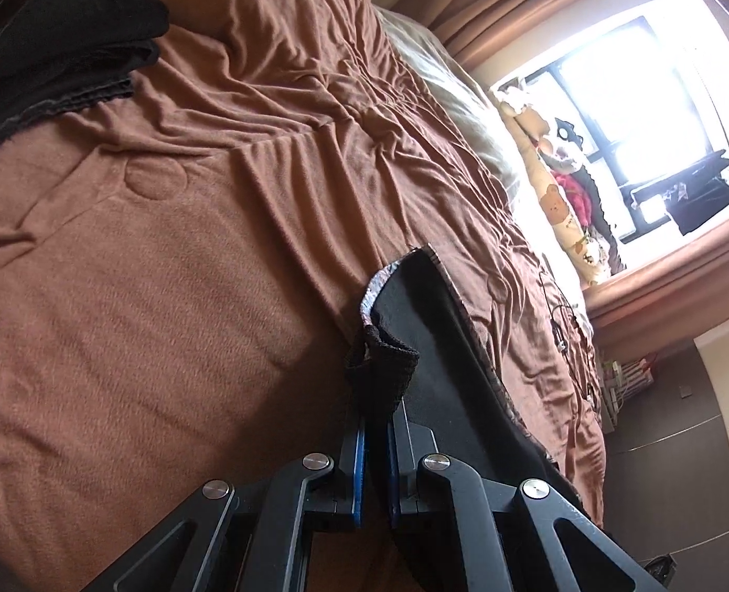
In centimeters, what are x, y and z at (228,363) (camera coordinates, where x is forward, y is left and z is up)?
(18.5, 8.4, -4.1)

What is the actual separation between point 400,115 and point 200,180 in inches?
18.78

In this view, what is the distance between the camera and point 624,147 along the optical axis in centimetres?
161.6

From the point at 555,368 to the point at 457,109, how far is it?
28.48 inches

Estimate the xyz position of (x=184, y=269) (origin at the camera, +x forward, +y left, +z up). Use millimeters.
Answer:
(189, 118, 19)

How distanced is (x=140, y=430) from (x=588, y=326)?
1337 millimetres

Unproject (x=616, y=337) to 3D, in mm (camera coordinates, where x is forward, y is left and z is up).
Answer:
(1472, -1492, -224)

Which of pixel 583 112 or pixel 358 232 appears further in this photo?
pixel 583 112

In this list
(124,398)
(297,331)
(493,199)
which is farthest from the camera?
(493,199)

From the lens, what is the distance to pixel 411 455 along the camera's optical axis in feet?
0.260

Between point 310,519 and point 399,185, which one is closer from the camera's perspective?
point 310,519

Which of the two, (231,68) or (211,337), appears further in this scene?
(231,68)

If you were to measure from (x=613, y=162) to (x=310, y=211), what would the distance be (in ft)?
8.406

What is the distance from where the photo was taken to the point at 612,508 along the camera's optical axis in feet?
3.448

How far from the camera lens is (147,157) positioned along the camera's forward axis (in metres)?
0.193

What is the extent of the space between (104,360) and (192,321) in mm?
63

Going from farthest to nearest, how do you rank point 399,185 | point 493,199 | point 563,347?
point 493,199 > point 563,347 > point 399,185

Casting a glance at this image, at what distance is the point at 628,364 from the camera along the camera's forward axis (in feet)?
4.843

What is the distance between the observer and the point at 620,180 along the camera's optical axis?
1762 millimetres

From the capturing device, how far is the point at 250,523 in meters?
0.057

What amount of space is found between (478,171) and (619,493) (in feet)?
5.897

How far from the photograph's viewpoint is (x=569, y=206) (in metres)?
1.384

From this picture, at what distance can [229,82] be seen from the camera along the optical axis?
0.939 ft
